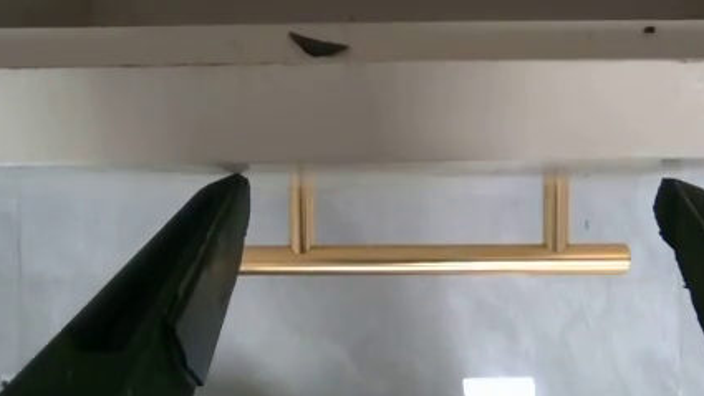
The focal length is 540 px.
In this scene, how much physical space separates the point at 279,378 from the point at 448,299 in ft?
0.770

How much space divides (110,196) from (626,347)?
67.7 cm

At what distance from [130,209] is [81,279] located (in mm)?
108

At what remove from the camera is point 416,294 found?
661 millimetres

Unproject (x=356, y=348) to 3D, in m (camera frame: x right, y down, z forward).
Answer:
(0.008, 0.188, 0.671)

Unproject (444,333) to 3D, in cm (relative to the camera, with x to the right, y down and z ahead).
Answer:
(11.6, 16.9, 65.6)

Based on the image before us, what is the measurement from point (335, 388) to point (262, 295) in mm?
149

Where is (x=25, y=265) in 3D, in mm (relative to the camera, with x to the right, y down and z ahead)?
(-415, 88, 739)

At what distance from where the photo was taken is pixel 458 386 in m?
0.661

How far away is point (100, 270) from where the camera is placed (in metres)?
0.723

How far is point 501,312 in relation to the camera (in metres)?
0.647

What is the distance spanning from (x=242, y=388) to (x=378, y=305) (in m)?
0.202

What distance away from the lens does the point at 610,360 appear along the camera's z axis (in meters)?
0.632

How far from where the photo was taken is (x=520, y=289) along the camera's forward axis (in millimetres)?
643

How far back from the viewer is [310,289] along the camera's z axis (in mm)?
678

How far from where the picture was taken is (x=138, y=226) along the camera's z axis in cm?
71.3

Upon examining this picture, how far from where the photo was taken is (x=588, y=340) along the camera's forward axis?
632 mm

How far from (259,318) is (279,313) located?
0.026 m
